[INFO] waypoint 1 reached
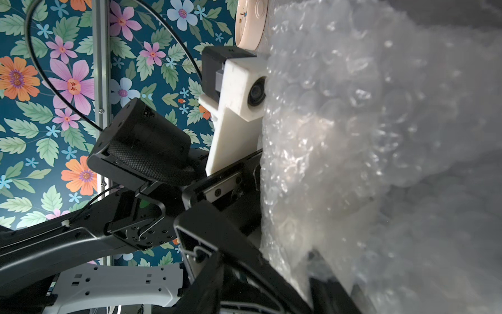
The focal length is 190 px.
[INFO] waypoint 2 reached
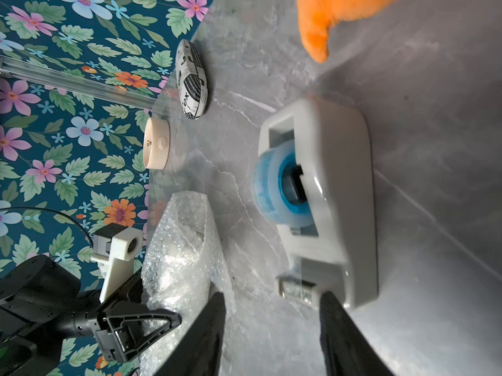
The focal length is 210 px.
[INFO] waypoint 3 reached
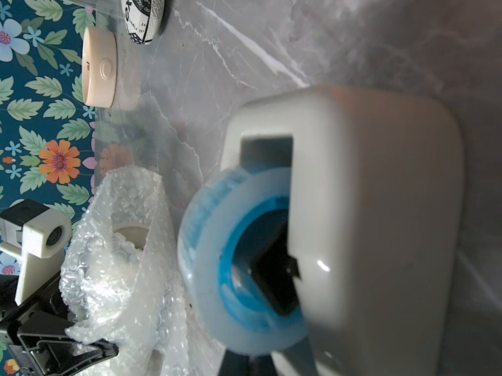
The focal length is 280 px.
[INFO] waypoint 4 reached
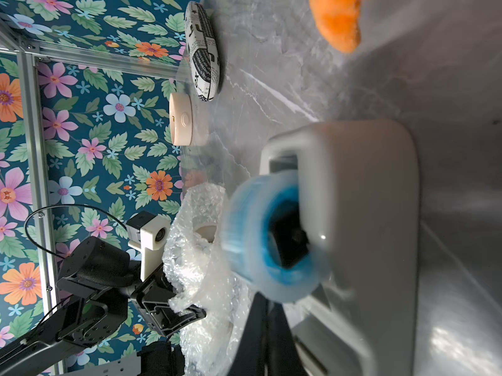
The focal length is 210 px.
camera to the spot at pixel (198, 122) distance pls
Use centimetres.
46
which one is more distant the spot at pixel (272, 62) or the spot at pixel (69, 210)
spot at pixel (69, 210)
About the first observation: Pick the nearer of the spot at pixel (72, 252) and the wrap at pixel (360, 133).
wrap at pixel (360, 133)
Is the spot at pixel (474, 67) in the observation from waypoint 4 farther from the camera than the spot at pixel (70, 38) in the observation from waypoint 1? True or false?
False
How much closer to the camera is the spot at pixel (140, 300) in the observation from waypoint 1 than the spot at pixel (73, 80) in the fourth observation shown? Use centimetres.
29
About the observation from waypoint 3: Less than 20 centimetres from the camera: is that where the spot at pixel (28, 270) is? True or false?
False
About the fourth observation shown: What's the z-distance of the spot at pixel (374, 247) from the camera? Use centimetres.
8
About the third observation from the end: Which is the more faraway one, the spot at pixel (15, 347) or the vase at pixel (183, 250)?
spot at pixel (15, 347)
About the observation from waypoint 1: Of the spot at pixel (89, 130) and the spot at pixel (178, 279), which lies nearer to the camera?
spot at pixel (178, 279)
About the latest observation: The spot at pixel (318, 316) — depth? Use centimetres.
11
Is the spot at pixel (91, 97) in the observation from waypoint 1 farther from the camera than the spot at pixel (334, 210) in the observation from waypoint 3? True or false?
True
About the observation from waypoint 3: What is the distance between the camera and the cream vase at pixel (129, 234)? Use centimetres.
20
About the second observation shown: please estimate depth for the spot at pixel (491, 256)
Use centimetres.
8
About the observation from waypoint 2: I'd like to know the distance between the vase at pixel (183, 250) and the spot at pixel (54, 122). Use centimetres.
74
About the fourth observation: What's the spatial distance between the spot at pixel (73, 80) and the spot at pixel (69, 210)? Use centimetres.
39
